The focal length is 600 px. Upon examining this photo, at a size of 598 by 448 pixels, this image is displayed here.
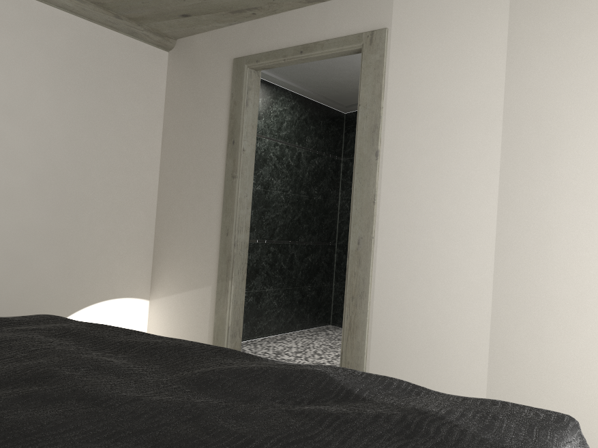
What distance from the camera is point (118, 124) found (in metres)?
5.01

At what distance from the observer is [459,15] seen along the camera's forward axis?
11.2 ft

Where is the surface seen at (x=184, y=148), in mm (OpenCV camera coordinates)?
(-944, -631, 5138)

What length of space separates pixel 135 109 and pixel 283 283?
8.90ft

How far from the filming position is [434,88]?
11.4ft

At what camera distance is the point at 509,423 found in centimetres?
136

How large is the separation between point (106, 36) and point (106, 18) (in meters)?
0.15

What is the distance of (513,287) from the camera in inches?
123

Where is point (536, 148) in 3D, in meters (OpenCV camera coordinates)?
(1.28, -0.41, 3.08)

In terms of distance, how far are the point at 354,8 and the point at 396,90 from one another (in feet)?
2.26

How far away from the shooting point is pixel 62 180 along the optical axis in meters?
4.64

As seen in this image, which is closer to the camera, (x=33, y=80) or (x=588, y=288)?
(x=588, y=288)

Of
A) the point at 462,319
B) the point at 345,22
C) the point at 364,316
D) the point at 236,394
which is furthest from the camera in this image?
the point at 345,22

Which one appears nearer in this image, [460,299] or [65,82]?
[460,299]

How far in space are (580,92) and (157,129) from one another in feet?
11.8

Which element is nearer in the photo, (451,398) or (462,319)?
(451,398)

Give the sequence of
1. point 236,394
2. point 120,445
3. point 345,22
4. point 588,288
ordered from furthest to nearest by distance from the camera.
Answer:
point 345,22, point 588,288, point 236,394, point 120,445

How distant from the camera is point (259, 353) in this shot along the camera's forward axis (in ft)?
19.2

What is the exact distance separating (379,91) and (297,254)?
3.69 meters

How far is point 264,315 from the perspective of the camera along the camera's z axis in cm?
669

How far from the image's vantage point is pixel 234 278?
4598mm

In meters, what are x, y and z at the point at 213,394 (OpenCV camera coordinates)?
(-0.21, 0.43, 1.56)

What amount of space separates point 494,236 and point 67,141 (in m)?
3.20
